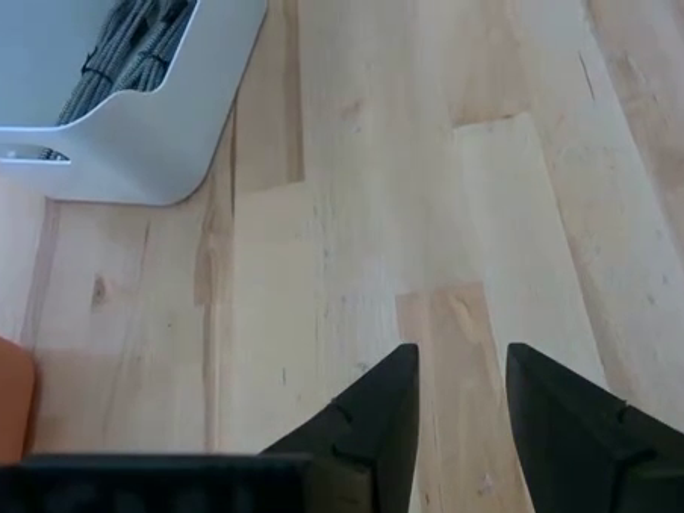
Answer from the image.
Given the gripper's current pointing direction, how far ahead of the fingertips is the white bin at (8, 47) in cm? Just the number.
=> 22.6
Would the gripper have to move left or right to meet the white bin?
=> left
